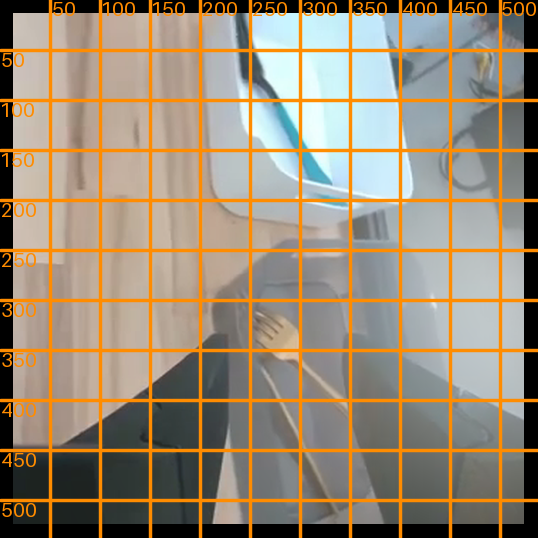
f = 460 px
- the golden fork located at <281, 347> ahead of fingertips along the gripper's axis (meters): 0.170
